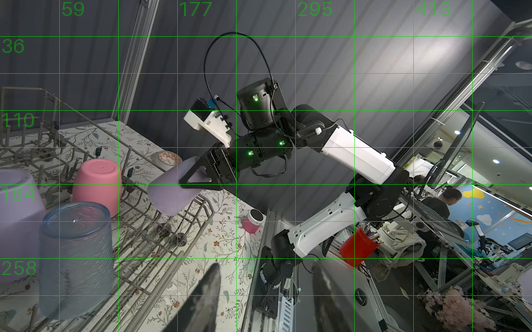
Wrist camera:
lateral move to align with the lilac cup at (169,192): 17.5cm left
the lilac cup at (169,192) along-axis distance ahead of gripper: 23.0cm
